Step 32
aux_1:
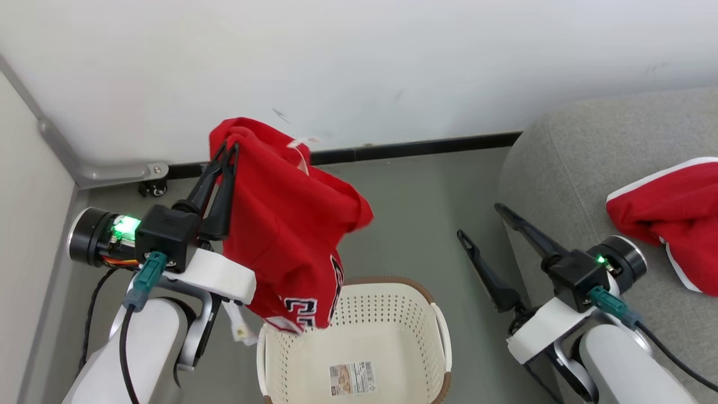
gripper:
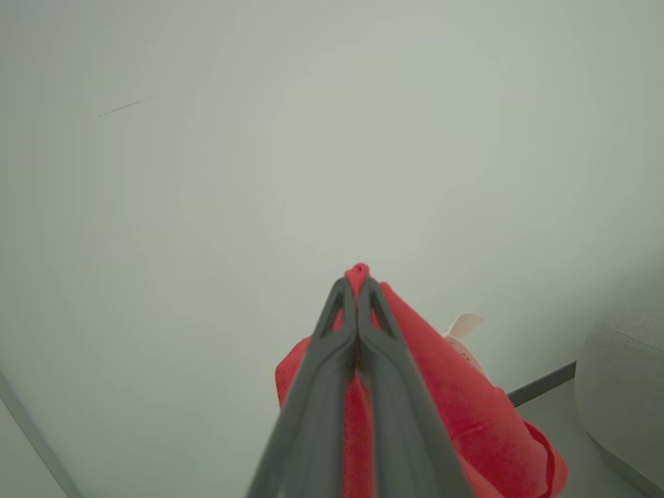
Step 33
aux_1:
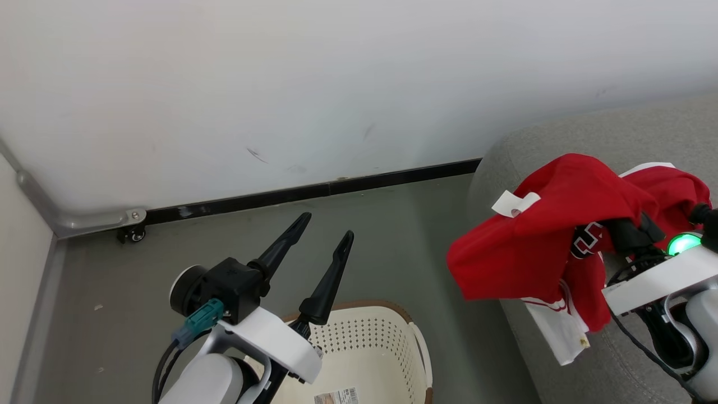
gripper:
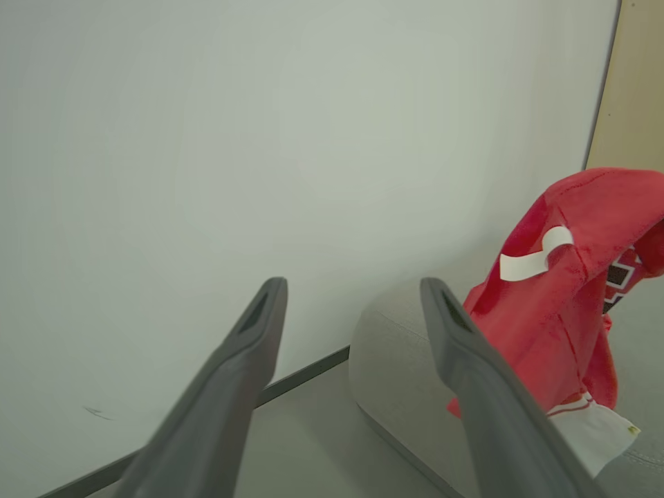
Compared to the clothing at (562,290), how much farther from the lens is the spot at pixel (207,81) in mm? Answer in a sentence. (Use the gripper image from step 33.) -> It's 414 millimetres deeper.
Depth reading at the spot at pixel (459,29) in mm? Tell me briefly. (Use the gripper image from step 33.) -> Roughly 935 millimetres.
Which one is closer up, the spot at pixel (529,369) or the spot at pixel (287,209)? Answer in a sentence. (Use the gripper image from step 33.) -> The nearer one is the spot at pixel (529,369).
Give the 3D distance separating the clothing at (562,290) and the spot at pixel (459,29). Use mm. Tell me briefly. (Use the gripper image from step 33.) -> Estimated: 1000 millimetres.
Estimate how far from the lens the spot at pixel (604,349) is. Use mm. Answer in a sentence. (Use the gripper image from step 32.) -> The spot at pixel (604,349) sits about 514 millimetres away.
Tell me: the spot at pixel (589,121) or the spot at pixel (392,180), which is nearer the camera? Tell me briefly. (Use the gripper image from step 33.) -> The spot at pixel (392,180), by the look of it.
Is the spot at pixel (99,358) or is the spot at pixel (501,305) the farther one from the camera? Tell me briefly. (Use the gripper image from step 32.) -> Looks like the spot at pixel (501,305).
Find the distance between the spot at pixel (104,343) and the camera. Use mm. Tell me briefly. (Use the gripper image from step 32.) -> About 643 millimetres.
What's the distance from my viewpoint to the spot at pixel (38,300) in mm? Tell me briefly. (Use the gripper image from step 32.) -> About 617 millimetres.
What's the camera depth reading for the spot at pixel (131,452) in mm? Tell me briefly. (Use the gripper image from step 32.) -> Roughly 677 millimetres from the viewpoint.
